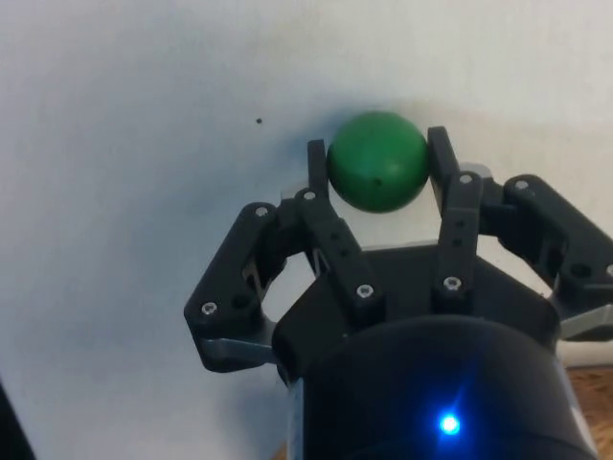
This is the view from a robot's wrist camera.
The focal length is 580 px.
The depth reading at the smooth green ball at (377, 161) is 21.4 cm.
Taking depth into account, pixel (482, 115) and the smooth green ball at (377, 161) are 8.5 cm apart.
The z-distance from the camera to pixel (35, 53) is 25.3 cm.
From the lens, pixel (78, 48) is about 25.2 cm away.
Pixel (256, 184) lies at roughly 29.4 cm from the camera.
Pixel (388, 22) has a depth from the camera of 24.6 cm.
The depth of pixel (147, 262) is 32.5 cm.
